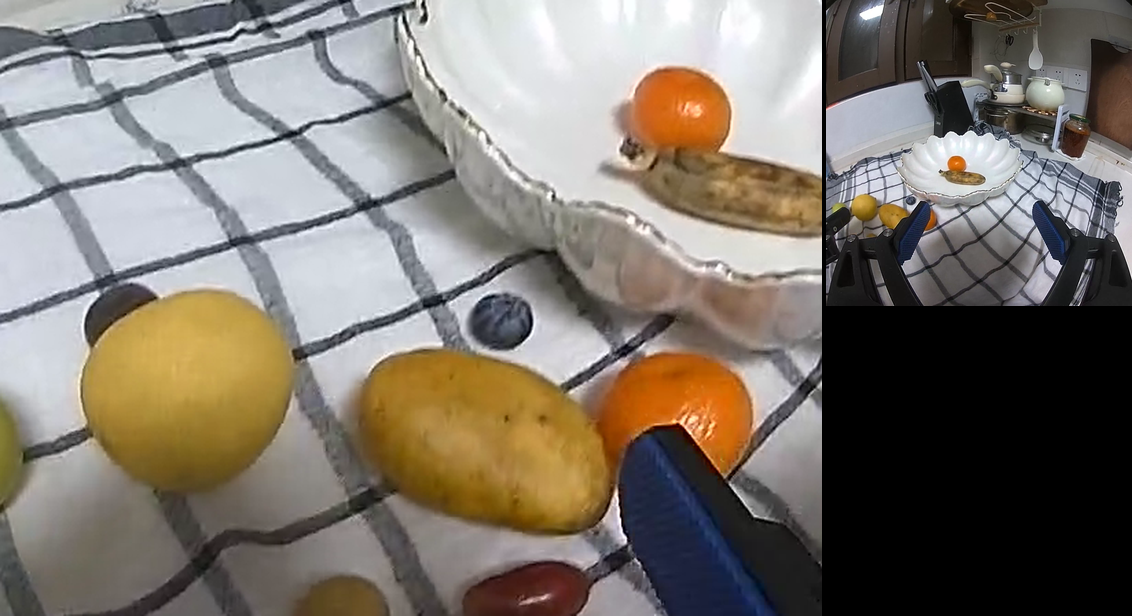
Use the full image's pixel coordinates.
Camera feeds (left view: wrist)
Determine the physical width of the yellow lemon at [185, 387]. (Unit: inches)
2.3 inches

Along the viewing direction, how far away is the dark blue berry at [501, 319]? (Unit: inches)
10.9 inches

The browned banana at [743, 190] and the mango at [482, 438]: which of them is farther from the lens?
the browned banana

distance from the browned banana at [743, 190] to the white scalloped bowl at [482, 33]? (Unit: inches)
5.7 inches

